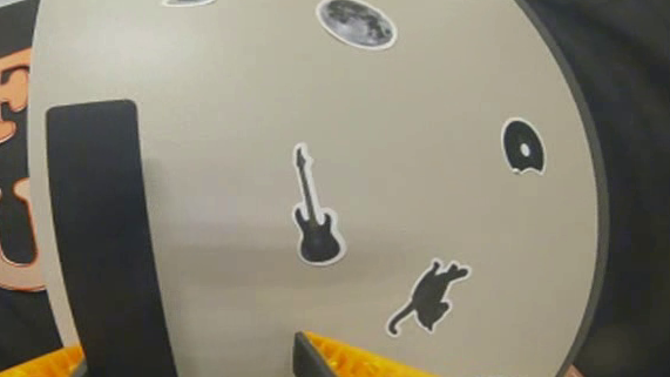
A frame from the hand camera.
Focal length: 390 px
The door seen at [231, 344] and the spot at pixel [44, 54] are nineteen centimetres apart.
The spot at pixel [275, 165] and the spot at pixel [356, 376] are eleven centimetres apart.
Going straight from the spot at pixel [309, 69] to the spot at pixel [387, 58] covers five centimetres.
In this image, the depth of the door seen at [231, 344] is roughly fifteen centimetres.
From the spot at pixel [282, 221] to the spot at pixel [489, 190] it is thirteen centimetres.
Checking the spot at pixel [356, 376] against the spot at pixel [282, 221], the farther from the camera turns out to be the spot at pixel [282, 221].
